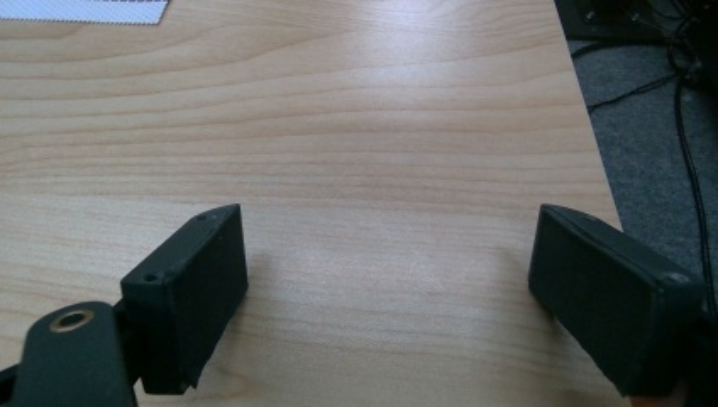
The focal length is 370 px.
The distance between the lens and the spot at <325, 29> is 152 millimetres.
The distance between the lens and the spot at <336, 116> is 129 millimetres.
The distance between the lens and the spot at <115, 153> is 123 millimetres.
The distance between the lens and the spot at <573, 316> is 77 millimetres.
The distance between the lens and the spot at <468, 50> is 145 millimetres.
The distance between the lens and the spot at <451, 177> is 116 millimetres.
